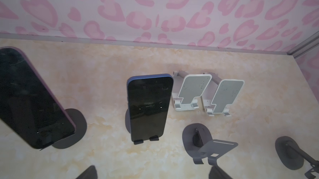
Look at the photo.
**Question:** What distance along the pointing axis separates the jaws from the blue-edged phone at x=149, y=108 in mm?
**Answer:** 118 millimetres

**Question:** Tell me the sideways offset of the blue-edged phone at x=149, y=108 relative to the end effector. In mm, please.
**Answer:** 4 millimetres left

